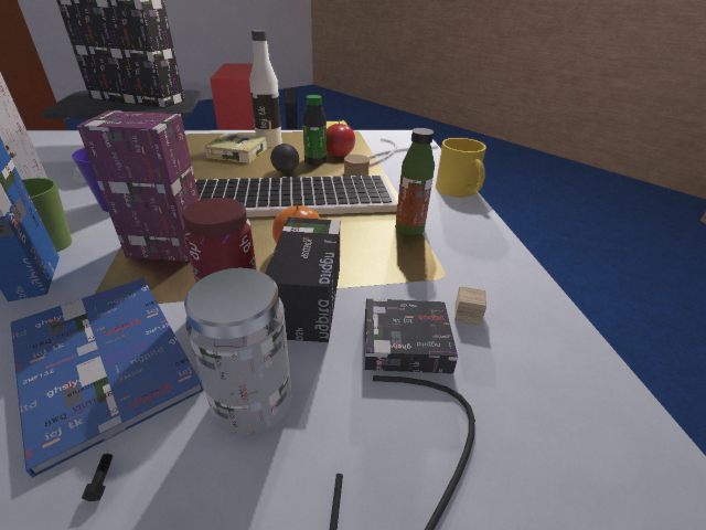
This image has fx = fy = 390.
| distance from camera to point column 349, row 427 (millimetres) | 341 |
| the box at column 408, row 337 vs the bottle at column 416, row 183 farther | bottle |
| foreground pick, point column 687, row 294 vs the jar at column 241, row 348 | jar at column 241, row 348 |
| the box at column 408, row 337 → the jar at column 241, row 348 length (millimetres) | 186 |
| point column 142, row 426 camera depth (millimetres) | 336 |
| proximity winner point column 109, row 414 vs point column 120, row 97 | point column 109, row 414 |
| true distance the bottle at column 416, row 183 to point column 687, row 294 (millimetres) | 1684 |
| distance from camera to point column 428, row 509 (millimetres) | 290 |
